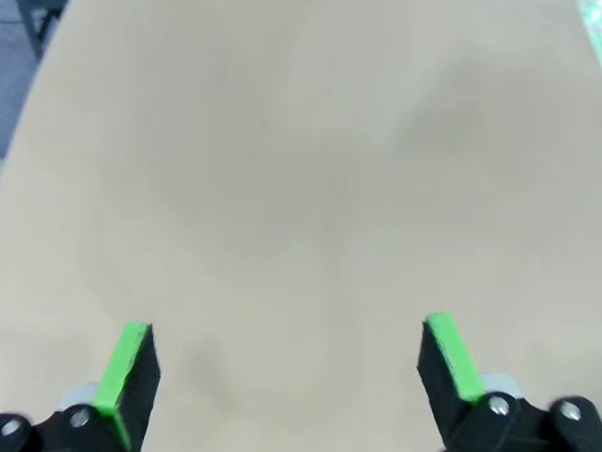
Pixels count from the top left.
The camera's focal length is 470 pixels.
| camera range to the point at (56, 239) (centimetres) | 34.3 |
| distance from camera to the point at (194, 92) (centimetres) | 39.5 |
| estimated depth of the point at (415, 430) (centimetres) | 31.1 |
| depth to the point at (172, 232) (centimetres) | 35.1 |
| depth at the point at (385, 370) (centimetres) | 32.6 |
